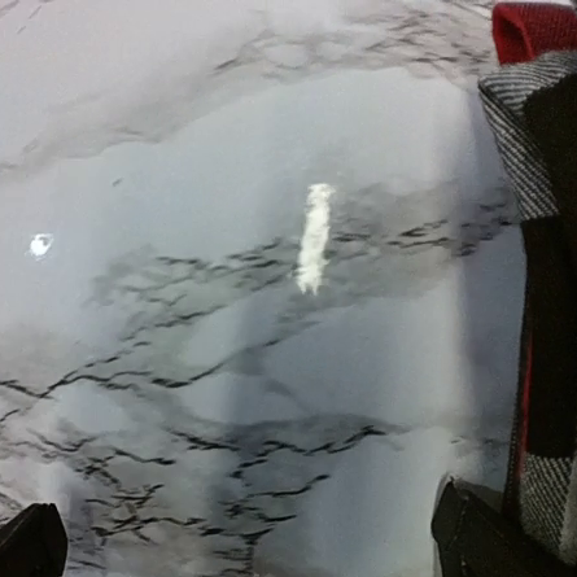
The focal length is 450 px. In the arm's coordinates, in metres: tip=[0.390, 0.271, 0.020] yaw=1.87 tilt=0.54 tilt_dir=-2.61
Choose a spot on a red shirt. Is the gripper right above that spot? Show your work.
Red shirt: pixel (533, 29)
Spot straight below the gripper: (253, 519)
Gap right in the image ≈ 0.061 m
Gap up in the image ≈ 0.102 m
Image right, in the arm's axes = (cos(yaw), sin(yaw)) = (cos(1.87), sin(1.87)) = (-0.295, 0.956)
Image up, in the arm's axes = (-sin(yaw), cos(yaw)) = (-0.956, -0.295)
Move = gap right * image right + gap up * image up = 0.061 * (-0.295, 0.956) + 0.102 * (-0.956, -0.295) = (-0.116, 0.028) m
Target = tip + move = (0.390, 0.271) + (-0.116, 0.028) = (0.274, 0.299) m
Distance to move = sqrt((-0.116)^2 + 0.028^2) = 0.119 m
Lined up (within 0.02 m)? 0.119 >= 0.02, so no
